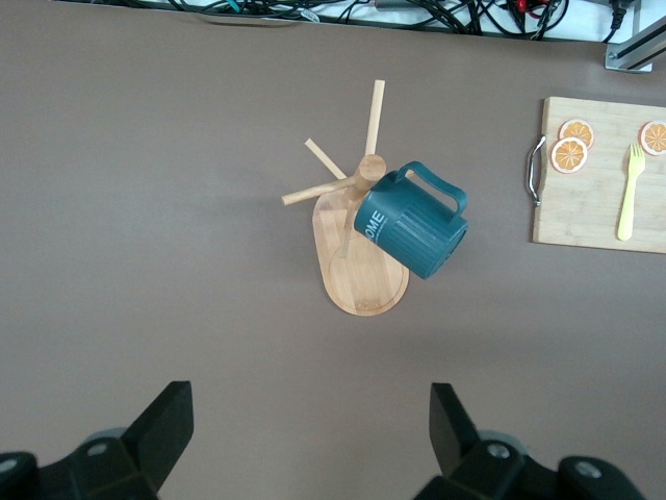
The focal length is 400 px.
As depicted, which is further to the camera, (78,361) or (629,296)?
(629,296)

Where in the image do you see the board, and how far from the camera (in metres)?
(593, 198), 0.657 metres

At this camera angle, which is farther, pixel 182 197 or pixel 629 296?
pixel 629 296

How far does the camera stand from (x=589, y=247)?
0.675 m

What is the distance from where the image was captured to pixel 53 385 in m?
0.633

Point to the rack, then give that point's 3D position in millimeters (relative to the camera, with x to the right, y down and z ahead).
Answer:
[359,282], at (38, 45, 648)

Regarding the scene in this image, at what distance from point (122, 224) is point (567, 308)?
742 mm

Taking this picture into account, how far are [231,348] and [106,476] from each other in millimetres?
570

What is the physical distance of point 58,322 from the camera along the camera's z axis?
0.631m

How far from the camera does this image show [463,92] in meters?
0.658

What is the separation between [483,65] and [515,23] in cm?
9.3

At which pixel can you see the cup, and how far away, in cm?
(411, 221), 40.3 cm

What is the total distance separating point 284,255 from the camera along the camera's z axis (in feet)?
2.128

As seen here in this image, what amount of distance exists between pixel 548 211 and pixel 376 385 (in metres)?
0.400

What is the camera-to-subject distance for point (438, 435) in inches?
5.41

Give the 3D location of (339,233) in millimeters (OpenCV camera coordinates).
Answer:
(6, -33, 643)

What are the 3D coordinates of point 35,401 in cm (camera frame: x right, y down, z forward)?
(-47.4, 23.2, 63.2)

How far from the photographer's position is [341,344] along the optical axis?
0.657 m

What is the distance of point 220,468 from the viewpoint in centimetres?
65.1
